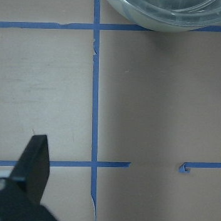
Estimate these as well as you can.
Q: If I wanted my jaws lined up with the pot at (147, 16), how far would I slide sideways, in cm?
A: 2.2 cm right or so.
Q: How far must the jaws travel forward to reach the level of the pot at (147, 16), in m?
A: 0.204 m.
